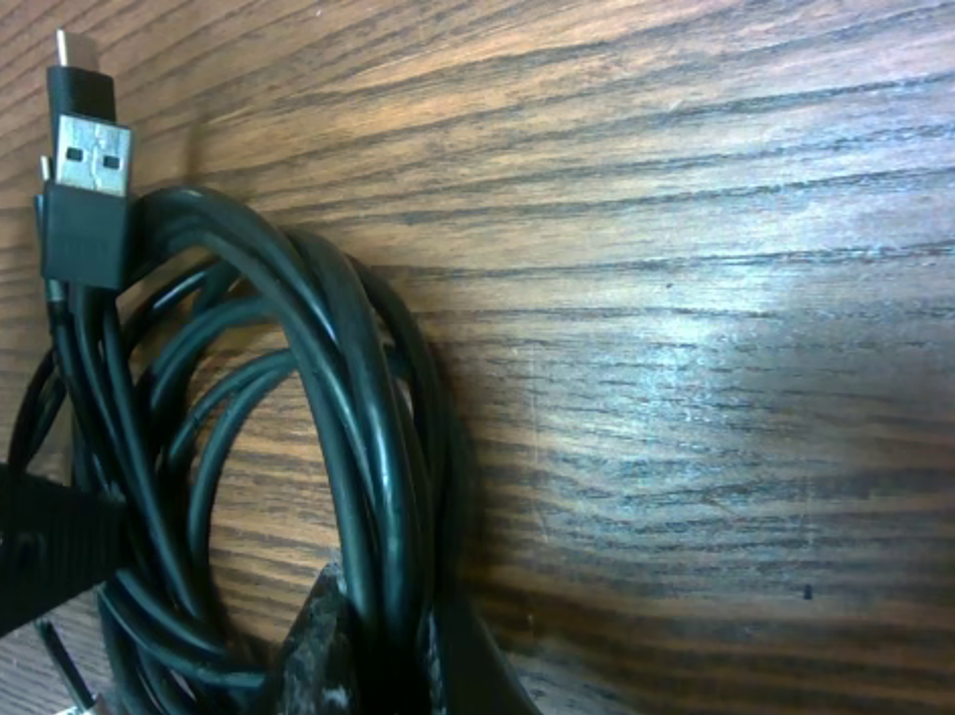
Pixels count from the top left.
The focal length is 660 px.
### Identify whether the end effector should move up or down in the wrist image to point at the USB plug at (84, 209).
up

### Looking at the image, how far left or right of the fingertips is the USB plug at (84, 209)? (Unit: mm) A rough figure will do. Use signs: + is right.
-61

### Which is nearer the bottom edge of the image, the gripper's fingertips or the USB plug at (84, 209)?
the gripper's fingertips

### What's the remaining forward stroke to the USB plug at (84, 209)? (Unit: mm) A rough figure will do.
49

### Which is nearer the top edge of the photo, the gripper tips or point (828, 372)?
point (828, 372)

